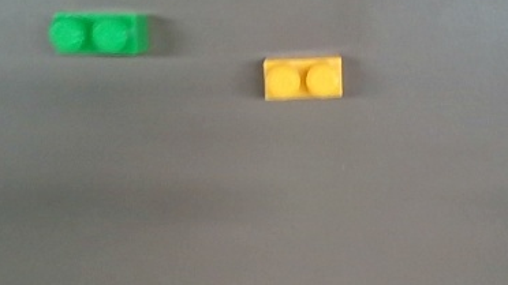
**To close the gap between the small yellow plastic two-stud block at (295, 78) and the green brick at (77, 33) by moving only the green brick at (77, 33), which way should the arm slide it in the image, right or left?**
right

**In a frame centered on the small yellow plastic two-stud block at (295, 78) with image x pointing right, is the x coordinate of the green brick at (77, 33) negative or positive?**
negative

